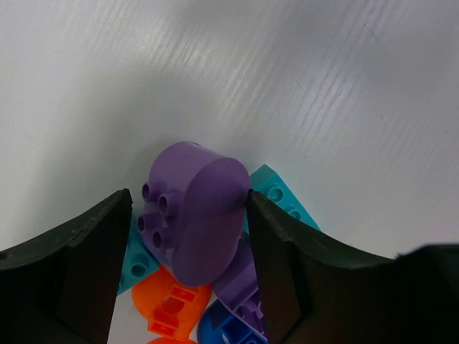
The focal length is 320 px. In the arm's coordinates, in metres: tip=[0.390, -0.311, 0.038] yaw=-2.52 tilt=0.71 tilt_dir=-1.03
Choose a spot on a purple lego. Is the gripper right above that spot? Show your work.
Purple lego: at (194, 193)
Going straight down, the gripper lands at: (187, 198)
Error right in the picture ≈ 0.002 m
Error up in the picture ≈ 0.007 m
Picture right, in the arm's axes = (cos(yaw), sin(yaw)) = (cos(-2.52), sin(-2.52)) = (-0.813, -0.582)
Picture up, in the arm's axes = (-sin(yaw), cos(yaw)) = (0.582, -0.813)
Move = error right * picture right + error up * picture up = 0.002 * (-0.813, -0.582) + 0.007 * (0.582, -0.813) = (0.002, -0.007) m
New position = tip + move = (0.390, -0.311) + (0.002, -0.007) = (0.392, -0.318) m
Distance to move = sqrt(0.002^2 + (-0.007)^2) = 0.007 m
Lined up (within 0.02 m)? 0.007 < 0.02, so yes
